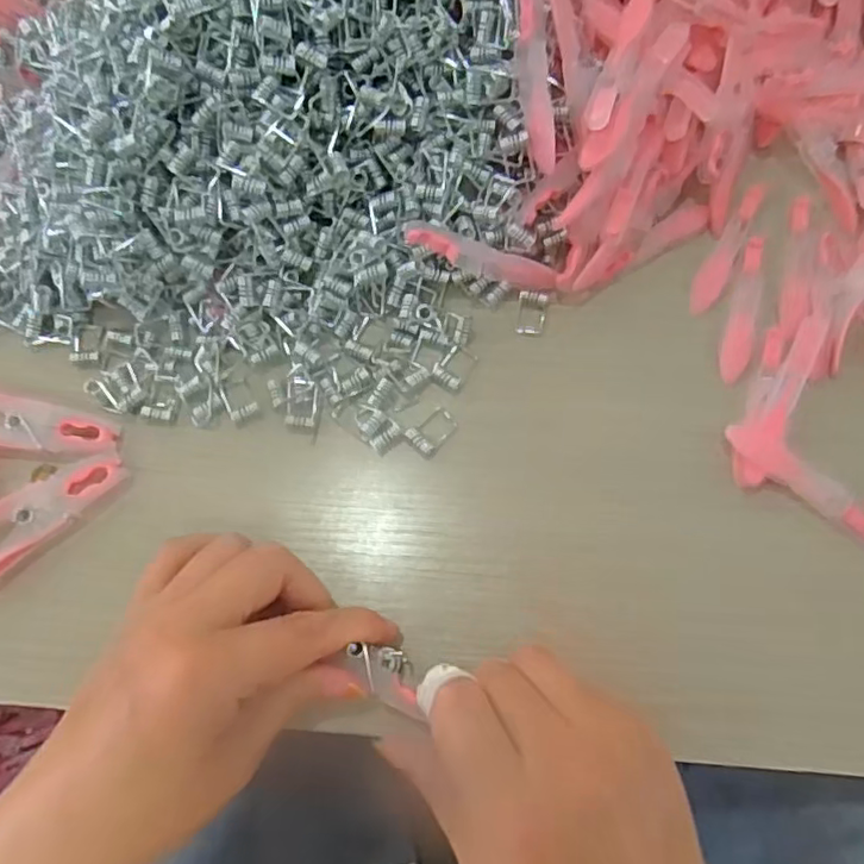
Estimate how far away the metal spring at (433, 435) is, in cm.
32.0
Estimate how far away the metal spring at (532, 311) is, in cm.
33.8
